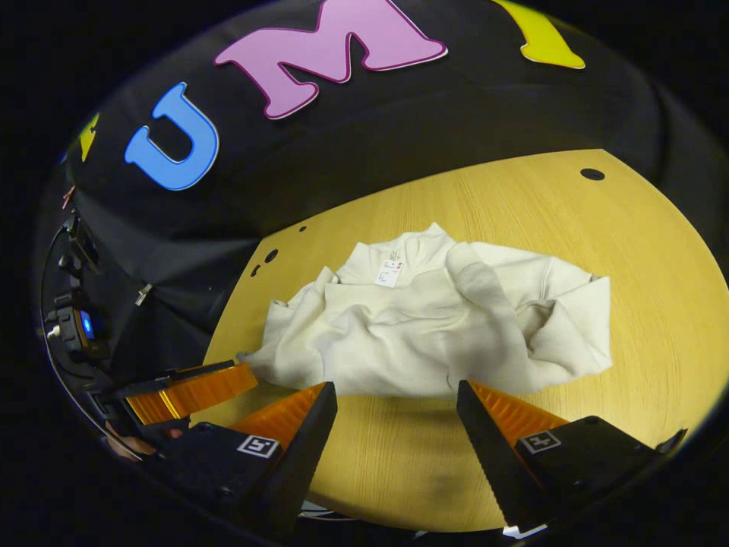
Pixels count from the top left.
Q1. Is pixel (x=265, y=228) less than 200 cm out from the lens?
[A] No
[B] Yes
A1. B

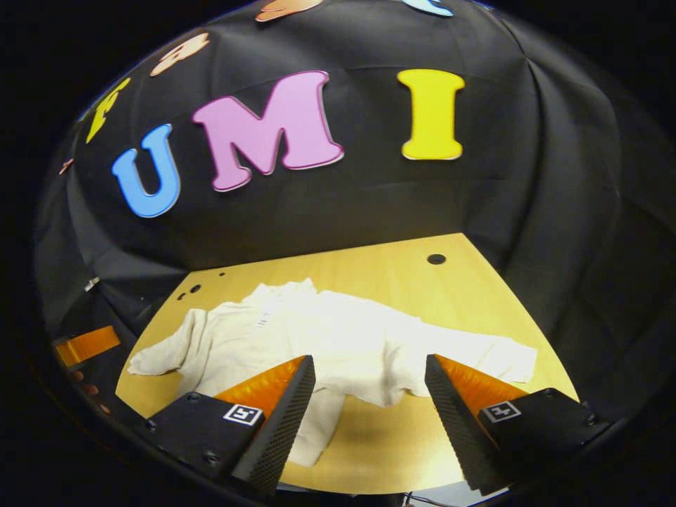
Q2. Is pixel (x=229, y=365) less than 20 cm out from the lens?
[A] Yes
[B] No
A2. B

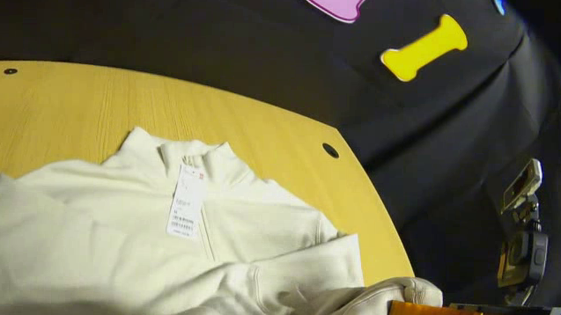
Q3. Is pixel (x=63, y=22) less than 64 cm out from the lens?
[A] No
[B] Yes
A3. B

